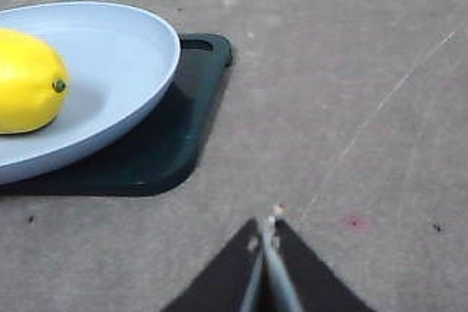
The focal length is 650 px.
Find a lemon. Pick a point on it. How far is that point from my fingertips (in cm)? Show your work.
Where the fingertips would meet: pixel (270, 265), depth: about 12.3 cm
Lemon: pixel (0, 79), depth: about 33.7 cm
Forward = object depth - fingertip depth = 33.7 - 12.3 = 21.4 cm
Right of the fingertips: about -13.9 cm
Down from the fingertips: about -4.5 cm
Straight-line distance = sqrt(forward^2 + right^2 + down^2) = sqrt(21.4^2 + (-13.9)^2 + (-4.5)^2) = 25.9 cm
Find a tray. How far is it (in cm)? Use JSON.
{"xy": [154, 158], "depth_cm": 34.4}
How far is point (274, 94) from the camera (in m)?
0.399
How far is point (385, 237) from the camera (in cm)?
29.1
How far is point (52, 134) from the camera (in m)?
0.367
